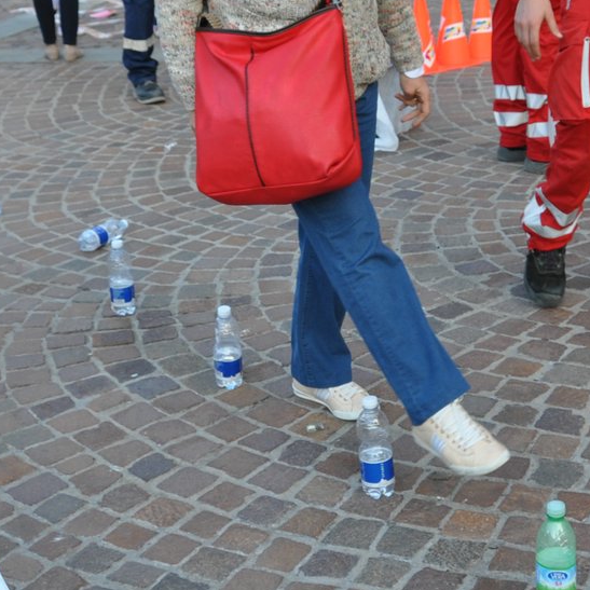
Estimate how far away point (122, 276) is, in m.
4.879
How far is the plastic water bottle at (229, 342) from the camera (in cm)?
425.8
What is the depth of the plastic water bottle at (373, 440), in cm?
350.4
